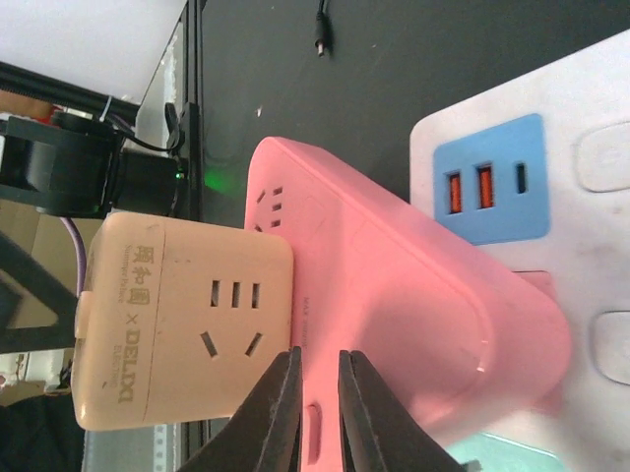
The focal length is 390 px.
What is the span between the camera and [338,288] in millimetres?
109

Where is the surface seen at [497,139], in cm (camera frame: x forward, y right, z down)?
(13.8, 6.7, -3.5)

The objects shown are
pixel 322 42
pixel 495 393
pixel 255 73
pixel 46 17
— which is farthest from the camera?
pixel 46 17

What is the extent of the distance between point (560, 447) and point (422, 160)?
0.364 feet

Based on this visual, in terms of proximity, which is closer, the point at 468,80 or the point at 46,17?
the point at 468,80

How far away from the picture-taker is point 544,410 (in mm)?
115

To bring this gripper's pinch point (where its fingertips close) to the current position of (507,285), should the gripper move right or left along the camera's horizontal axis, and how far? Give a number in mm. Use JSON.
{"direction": "right", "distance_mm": 40}

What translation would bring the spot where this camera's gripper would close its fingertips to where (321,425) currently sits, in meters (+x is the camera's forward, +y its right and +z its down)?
(0.012, 0.000, 0.020)

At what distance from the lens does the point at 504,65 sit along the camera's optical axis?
0.141m

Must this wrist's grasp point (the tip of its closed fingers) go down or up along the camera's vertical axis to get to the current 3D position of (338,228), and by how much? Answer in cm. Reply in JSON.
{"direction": "up", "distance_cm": 3.6}

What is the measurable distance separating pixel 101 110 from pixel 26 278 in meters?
0.645

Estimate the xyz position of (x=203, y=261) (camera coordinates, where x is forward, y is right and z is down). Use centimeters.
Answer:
(11.5, -3.2, 0.7)

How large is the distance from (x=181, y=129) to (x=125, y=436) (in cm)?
37.9

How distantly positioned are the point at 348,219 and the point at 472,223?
2.26 inches

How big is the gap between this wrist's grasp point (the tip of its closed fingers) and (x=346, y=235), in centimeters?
3.8

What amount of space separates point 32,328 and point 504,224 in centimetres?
18.2

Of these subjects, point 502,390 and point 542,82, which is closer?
point 502,390

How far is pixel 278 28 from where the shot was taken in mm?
298

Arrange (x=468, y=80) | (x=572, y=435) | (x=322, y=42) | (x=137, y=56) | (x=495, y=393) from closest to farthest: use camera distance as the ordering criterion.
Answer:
(x=495, y=393) < (x=572, y=435) < (x=468, y=80) < (x=322, y=42) < (x=137, y=56)

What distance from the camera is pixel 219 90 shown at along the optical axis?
1.270ft

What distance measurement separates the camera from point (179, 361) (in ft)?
0.357

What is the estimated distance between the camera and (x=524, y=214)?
0.127 m

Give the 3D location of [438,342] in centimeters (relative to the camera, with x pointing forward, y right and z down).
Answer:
(7.8, 2.6, 2.2)

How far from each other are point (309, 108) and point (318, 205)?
138 mm

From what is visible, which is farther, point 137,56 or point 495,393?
point 137,56

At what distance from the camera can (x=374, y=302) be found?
0.096 meters

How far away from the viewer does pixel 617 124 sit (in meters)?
0.110
